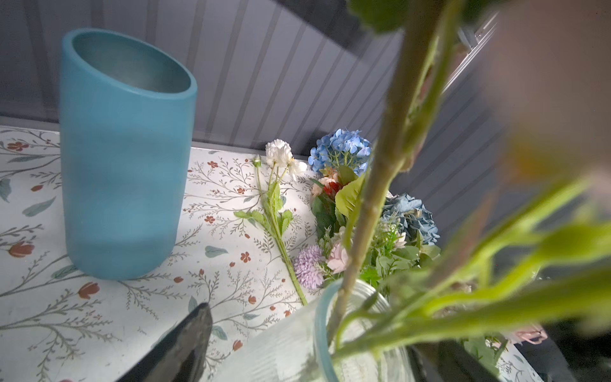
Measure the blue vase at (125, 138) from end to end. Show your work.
Real size ≈ 22.1 cm
Endpoints: (118, 281), (131, 37)
Size in the image = √((131 − 118)² + (281 − 37)²) = 244 px
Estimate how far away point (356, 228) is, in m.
0.07
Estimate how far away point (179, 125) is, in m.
0.16
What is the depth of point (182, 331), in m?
0.07
